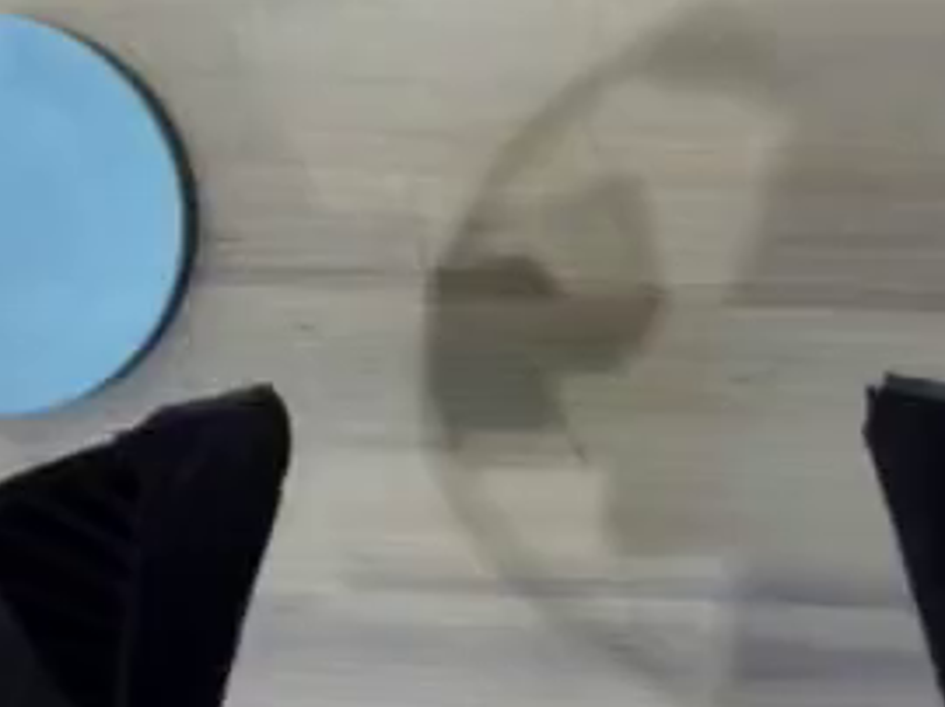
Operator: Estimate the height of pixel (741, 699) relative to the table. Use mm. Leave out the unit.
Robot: 0
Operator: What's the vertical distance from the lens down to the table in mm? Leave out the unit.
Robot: 366
